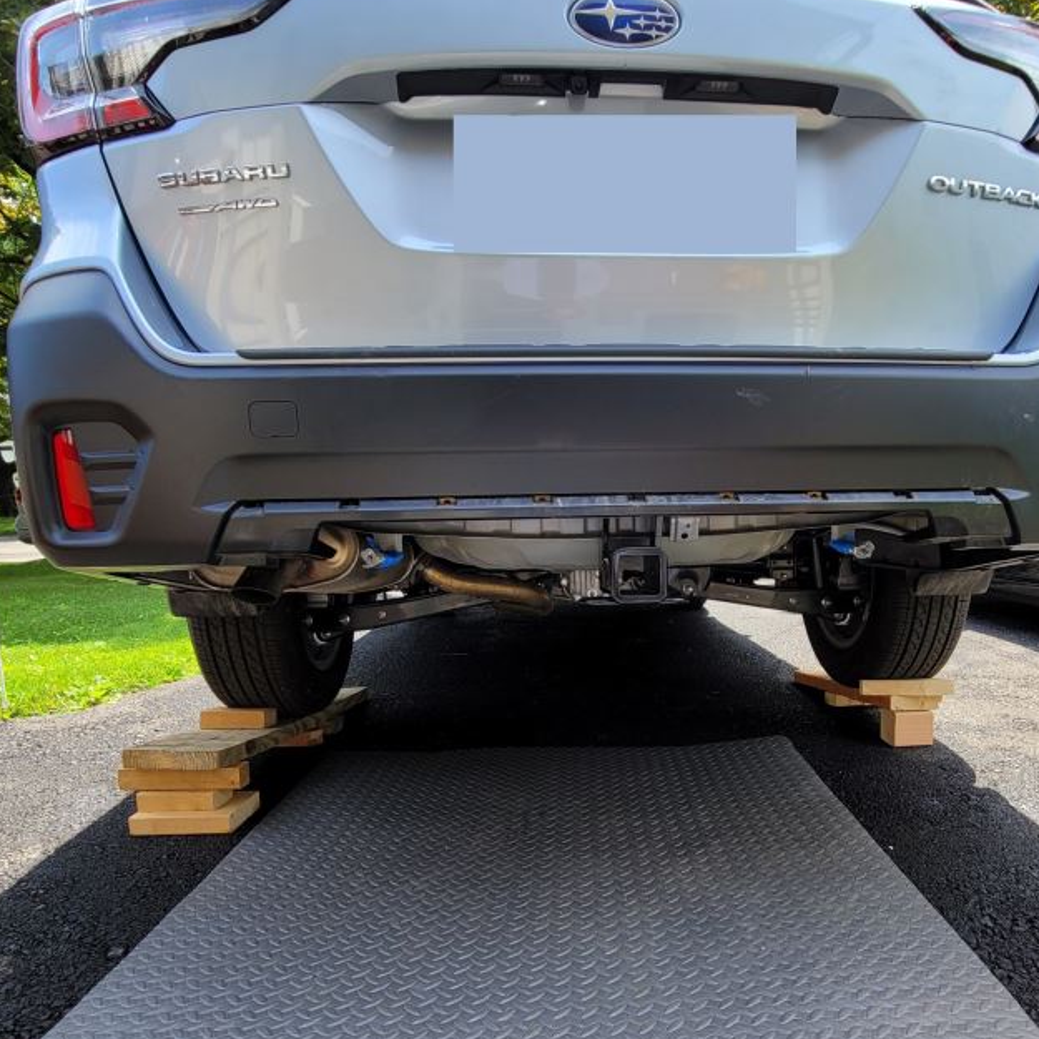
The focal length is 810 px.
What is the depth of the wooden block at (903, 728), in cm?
233.8
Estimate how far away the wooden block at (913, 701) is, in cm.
231.1
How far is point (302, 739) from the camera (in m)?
2.359
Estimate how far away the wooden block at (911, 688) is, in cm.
229.9
